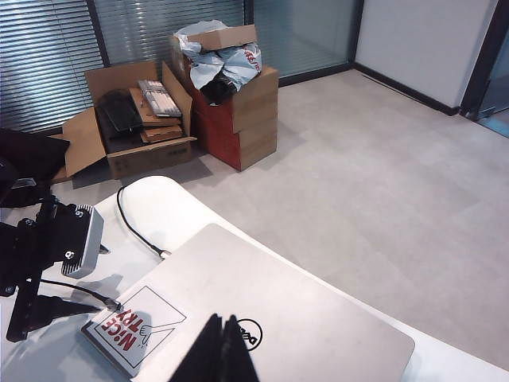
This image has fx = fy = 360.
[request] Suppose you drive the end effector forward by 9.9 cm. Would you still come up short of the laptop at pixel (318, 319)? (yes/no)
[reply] yes
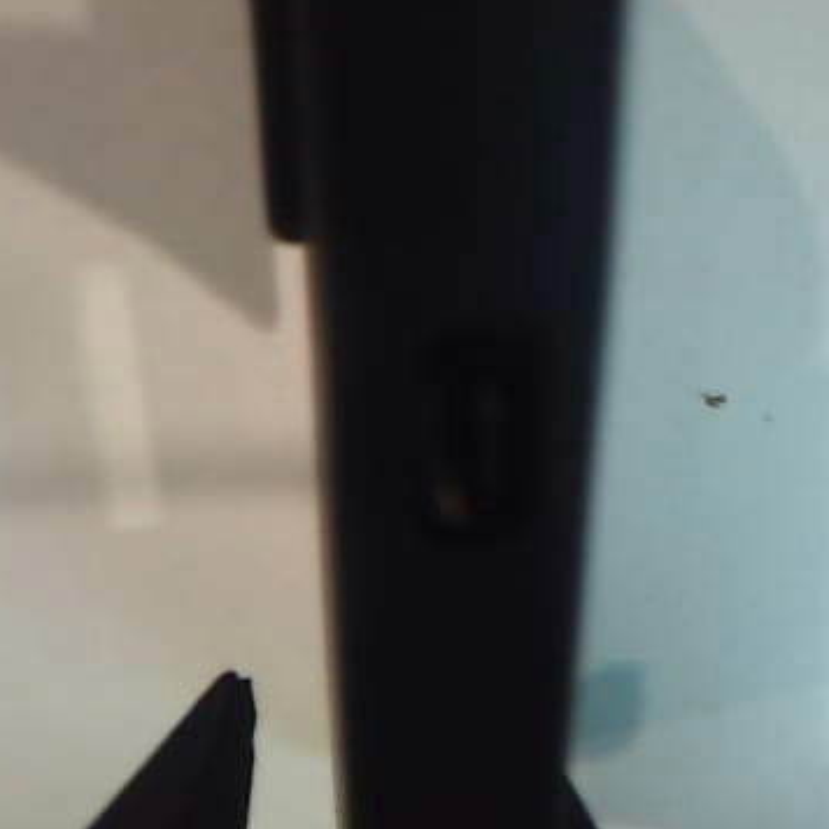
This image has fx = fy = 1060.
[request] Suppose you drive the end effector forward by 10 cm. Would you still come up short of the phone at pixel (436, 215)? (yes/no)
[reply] no
